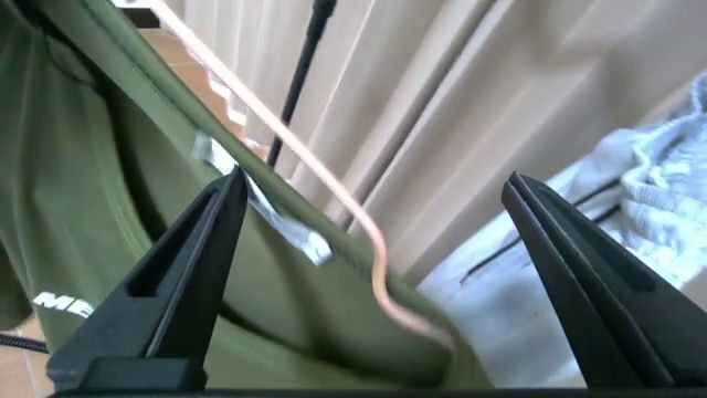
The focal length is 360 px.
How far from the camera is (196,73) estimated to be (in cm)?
135.9
